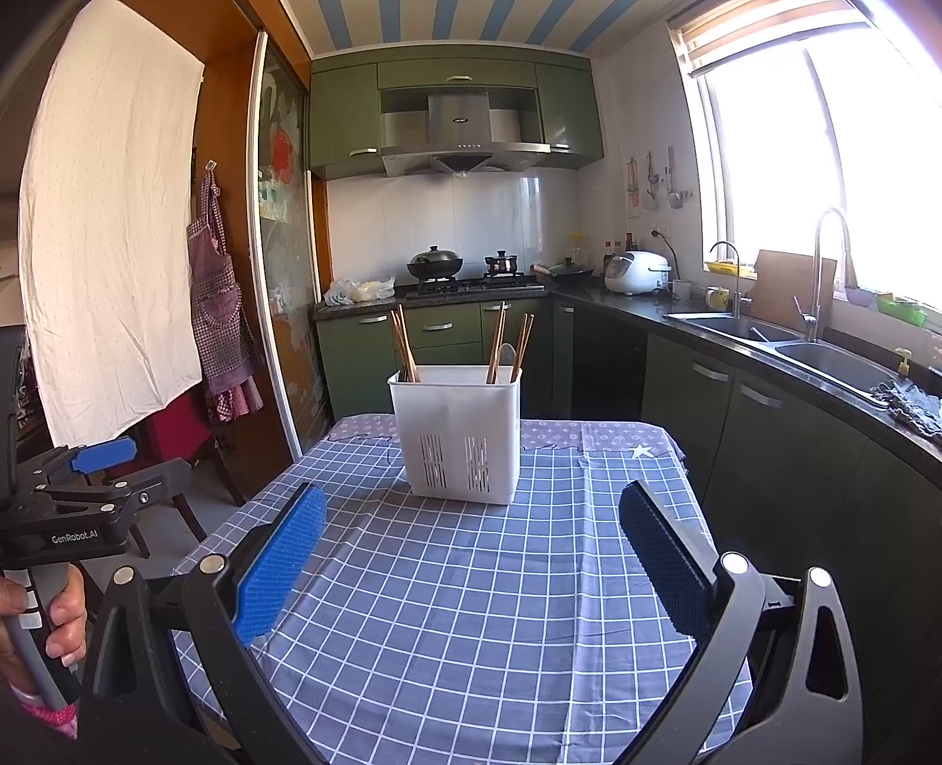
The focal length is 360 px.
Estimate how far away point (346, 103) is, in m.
1.500
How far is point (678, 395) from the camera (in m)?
0.940
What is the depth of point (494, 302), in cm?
186.9
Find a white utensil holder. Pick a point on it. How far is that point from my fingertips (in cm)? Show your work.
Where the fingertips would meet: pixel (470, 488), depth ≈ 12.9 cm
White utensil holder: pixel (456, 423), depth ≈ 39.1 cm
Forward = object depth - fingertip depth = 39.1 - 12.9 = 26.2 cm
Right of the fingertips ≈ -1.3 cm
Down from the fingertips ≈ 0.1 cm
Total distance = √(forward² + right² + down²) = √(26.2² + (-1.3)² + 0.1²) = 26.2 cm
